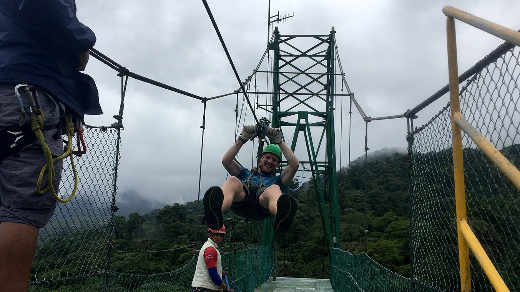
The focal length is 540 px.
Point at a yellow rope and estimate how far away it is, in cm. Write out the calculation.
Position in the image: (49, 155)
Opposite edges: (42, 110), (61, 201)
Apparent size = √((61 - 42)² + (201 - 110)²) = 93 px
Physical size ≈ 34.4 cm
Distance = focal length × physical size / apparent size = 540 × 34.4 / 93 = 199.7 cm
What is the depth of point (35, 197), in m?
1.969
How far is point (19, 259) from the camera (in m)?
1.898
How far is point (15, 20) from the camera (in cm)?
206.0
